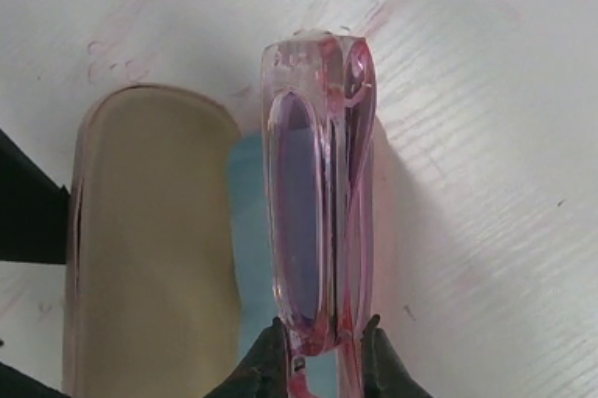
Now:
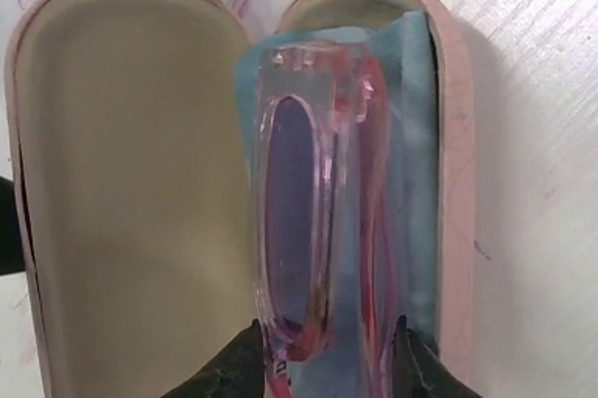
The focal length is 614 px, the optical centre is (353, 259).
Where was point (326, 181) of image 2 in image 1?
moved
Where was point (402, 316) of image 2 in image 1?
moved
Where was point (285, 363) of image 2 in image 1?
moved
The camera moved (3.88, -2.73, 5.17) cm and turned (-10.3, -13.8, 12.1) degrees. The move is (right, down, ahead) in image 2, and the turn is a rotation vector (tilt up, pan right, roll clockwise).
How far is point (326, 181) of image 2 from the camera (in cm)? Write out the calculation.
Match in image 1: it moved, so can't triangulate
Depth ~ 12.6 cm
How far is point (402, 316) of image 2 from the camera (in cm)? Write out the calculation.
Match in image 1: it moved, so can't triangulate
Depth ~ 13.8 cm
